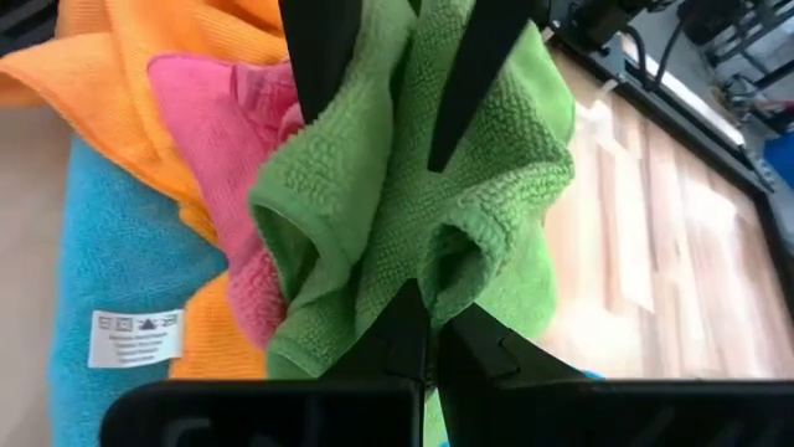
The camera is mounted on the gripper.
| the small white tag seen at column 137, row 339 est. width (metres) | 0.019 |
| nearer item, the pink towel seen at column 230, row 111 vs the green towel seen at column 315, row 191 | green towel |
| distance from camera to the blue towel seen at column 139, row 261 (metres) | 0.170 |
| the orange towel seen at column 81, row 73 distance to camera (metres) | 0.173 |
